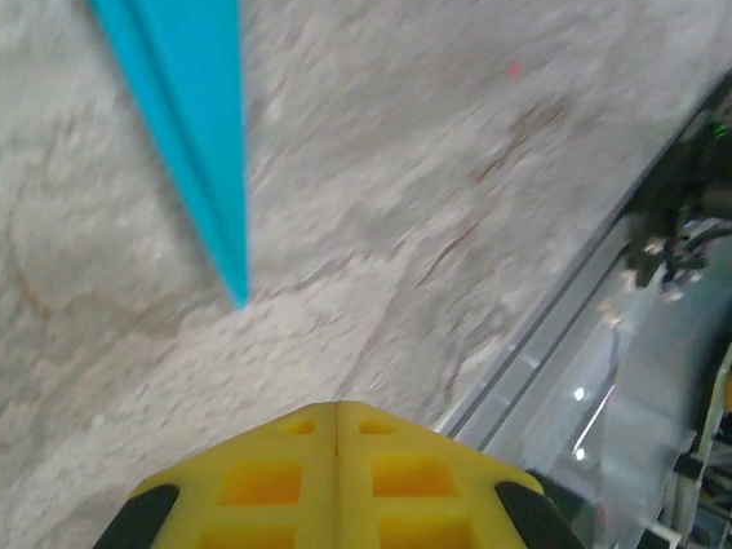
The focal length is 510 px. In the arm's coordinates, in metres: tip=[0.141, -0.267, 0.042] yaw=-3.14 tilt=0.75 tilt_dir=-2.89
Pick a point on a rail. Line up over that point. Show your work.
Rail: at (579, 318)
Where the gripper would land: (229, 357)
Gap right in the picture ≈ 0.219 m
Gap up in the picture ≈ -0.059 m (measured in the arm's xy plane; from this camera angle, the point appears above the landing spot)
Picture right, in the arm's axes = (cos(yaw), sin(yaw)) = (cos(-3.14), sin(-3.14)) = (-1.000, -0.002)
Picture up, in the arm's axes = (-sin(yaw), cos(yaw)) = (0.002, -1.000)
Move = gap right × picture right + gap up × picture up = 0.219 × (-1.000, -0.002) + (-0.059) × (0.002, -1.000) = (-0.219, 0.059) m
New position = tip + move = (0.141, -0.267) + (-0.219, 0.059) = (-0.078, -0.208) m
Length of the move = √((-0.219)² + 0.059²) = 0.227 m
Lined up before the move (within 0.02 m)? 0.227 ≥ 0.02, so no
